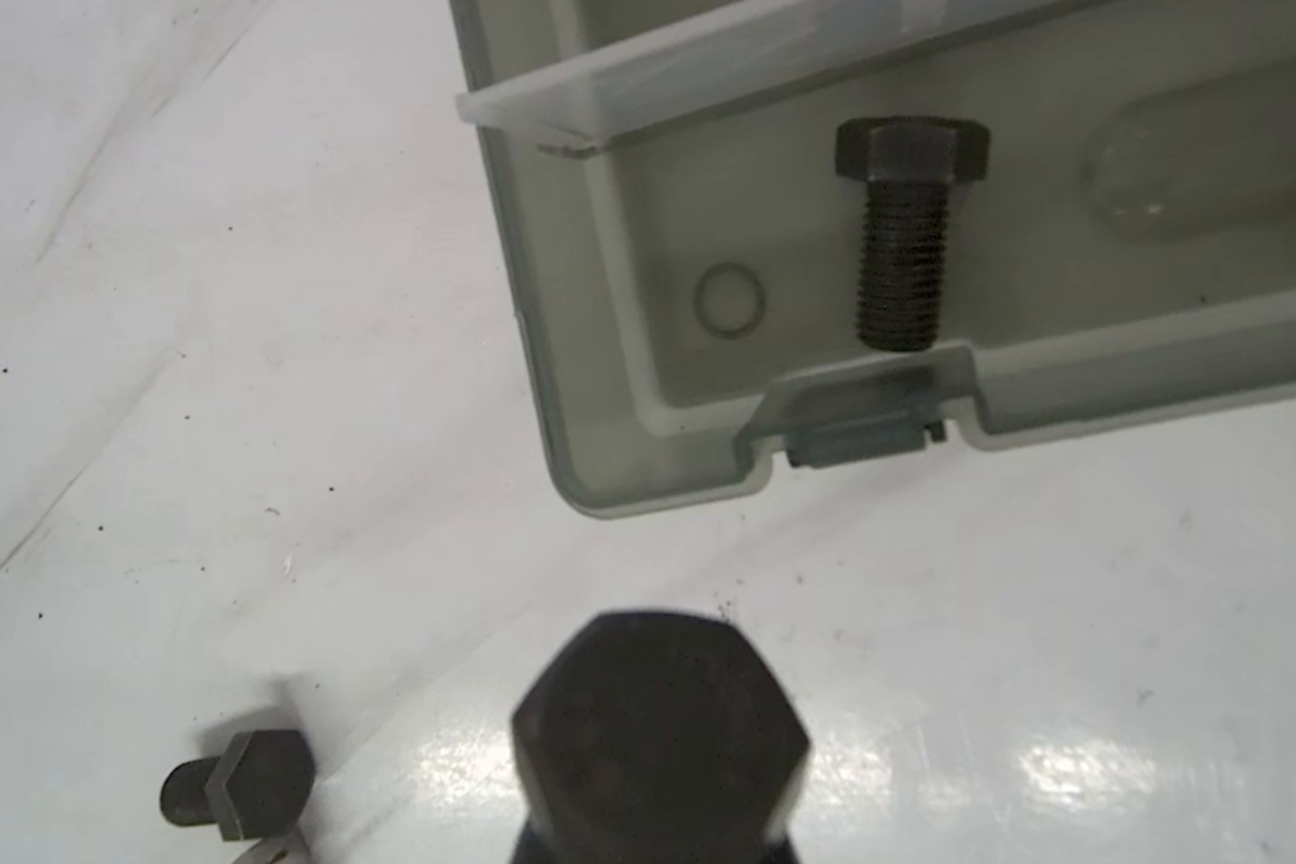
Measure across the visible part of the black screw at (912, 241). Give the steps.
Real size ~ 4.0 cm
Endpoints: (912, 117), (912, 351)
Apparent size = 351 - 117 = 234 px
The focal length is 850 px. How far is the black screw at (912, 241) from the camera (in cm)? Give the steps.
Depth = focal length * real size / apparent size = 850 * 4.0 / 234 = 14.5 cm
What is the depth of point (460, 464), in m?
0.209
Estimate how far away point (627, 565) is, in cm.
19.9
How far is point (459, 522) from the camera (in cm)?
21.1
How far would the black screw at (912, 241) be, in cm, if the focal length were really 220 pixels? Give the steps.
Depth = focal length * real size / apparent size = 220 * 4.0 / 234 = 3.8 cm
